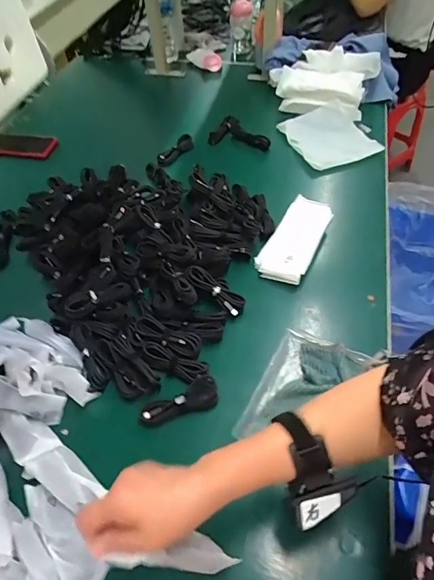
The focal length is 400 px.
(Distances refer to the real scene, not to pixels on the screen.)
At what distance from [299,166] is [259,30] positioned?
0.54 metres

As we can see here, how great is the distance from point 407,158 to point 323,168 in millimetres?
1467

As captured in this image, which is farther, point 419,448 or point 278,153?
point 278,153

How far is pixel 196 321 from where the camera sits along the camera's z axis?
643 mm

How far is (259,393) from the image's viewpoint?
1.867ft

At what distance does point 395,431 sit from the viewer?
1.081 ft

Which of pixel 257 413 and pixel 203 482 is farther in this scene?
pixel 257 413

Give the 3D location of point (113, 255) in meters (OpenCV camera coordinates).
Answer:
(-0.185, -0.062, 0.714)

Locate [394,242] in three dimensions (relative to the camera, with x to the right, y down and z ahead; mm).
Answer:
(715, -190, 1612)

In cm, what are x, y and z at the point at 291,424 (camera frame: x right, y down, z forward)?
(7.1, 12.9, 38.2)

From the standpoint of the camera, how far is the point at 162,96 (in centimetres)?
126.1

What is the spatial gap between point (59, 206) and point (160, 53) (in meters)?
0.69

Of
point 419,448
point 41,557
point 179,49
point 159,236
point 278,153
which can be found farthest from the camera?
point 179,49

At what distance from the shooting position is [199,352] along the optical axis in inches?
24.15

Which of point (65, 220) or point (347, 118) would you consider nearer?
point (65, 220)

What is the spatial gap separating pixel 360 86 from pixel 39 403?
965 mm

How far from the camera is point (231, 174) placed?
102.7 centimetres

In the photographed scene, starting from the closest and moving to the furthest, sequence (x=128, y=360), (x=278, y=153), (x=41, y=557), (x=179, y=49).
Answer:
(x=41, y=557) → (x=128, y=360) → (x=278, y=153) → (x=179, y=49)

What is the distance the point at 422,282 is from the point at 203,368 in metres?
1.32

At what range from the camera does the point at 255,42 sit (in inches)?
47.37

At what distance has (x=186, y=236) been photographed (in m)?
0.73

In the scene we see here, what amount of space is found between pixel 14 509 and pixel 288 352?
421 mm

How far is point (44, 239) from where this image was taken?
2.418 ft
